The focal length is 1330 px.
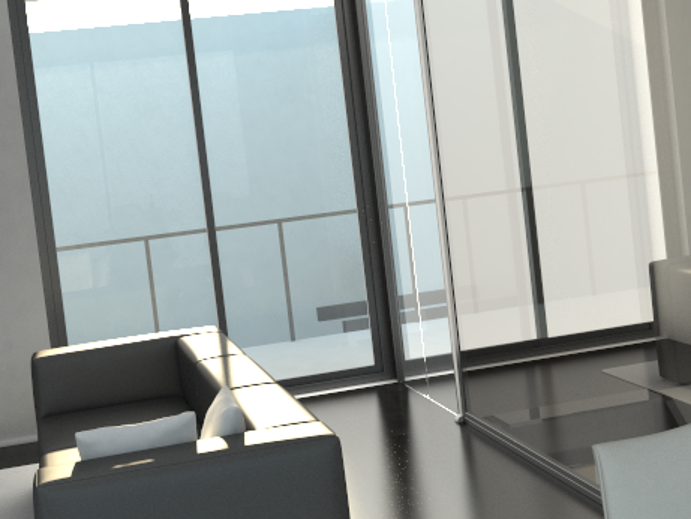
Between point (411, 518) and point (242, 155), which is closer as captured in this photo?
point (411, 518)

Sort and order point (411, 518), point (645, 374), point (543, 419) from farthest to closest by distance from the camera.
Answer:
point (543, 419)
point (411, 518)
point (645, 374)

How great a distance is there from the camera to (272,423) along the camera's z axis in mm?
4302

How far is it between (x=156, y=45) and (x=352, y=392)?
2.34 m

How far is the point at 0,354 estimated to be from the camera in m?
7.55

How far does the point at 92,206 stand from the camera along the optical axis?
770cm

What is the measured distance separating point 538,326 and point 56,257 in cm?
322

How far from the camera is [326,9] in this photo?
26.1ft

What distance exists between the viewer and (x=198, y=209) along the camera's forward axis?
7842 millimetres

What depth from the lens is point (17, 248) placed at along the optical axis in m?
7.52

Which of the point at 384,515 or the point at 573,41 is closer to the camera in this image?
the point at 573,41

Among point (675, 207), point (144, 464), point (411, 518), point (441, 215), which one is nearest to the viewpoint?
point (144, 464)

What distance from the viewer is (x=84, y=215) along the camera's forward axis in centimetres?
769

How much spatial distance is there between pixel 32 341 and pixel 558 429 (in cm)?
333

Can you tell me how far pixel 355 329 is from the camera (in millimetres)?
8145

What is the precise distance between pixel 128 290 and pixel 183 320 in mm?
371

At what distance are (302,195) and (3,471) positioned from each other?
236 centimetres

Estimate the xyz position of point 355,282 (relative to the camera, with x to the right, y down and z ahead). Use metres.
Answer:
(0.06, 0.14, 8.12)

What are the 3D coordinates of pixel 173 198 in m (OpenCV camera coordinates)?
(-1.01, -0.36, 7.80)

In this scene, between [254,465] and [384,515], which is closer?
[254,465]

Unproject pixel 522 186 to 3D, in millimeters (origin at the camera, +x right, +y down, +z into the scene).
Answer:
(748, -308, 5602)

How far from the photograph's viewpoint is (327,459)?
4060 millimetres

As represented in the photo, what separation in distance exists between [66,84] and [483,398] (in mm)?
3030
